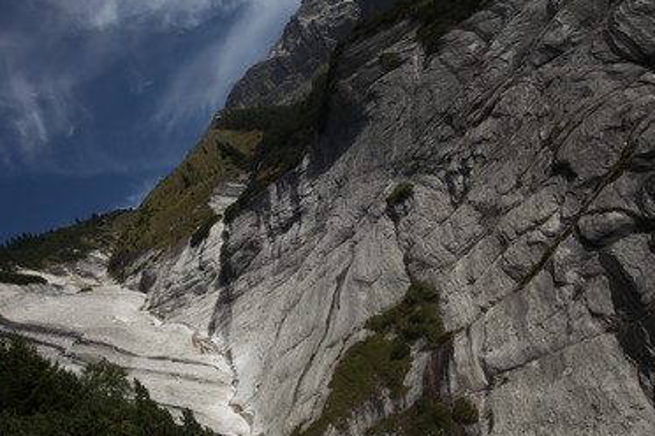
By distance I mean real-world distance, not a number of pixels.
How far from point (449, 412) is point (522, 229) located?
11503mm

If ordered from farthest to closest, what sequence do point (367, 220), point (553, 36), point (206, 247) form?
1. point (206, 247)
2. point (367, 220)
3. point (553, 36)

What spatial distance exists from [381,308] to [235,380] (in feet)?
64.1

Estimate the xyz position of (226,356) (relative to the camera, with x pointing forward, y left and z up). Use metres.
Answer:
(52.75, 10.77, -14.81)

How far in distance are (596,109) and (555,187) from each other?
542cm

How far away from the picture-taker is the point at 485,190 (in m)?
34.1

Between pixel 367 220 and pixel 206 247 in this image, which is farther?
pixel 206 247

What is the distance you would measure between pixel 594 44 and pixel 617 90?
212 inches

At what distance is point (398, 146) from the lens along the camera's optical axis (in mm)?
46428

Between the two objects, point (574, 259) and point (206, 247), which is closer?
point (574, 259)

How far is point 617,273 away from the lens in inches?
860

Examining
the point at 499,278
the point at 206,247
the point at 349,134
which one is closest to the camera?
the point at 499,278

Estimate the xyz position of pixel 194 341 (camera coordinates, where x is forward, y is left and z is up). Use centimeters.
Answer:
(5867, 1569, -1476)

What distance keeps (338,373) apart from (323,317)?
346 inches

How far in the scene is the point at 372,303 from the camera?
36797mm

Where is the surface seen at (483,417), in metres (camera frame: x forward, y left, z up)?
(22.75, -7.34, -9.42)

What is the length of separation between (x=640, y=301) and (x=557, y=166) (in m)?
11.1

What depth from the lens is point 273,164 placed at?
79.7 m

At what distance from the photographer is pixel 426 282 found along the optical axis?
1326 inches

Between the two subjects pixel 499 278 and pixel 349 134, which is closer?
pixel 499 278

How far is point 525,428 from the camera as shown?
20647 mm

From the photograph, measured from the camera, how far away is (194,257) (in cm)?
7971

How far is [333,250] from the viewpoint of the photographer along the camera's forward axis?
47.8 meters
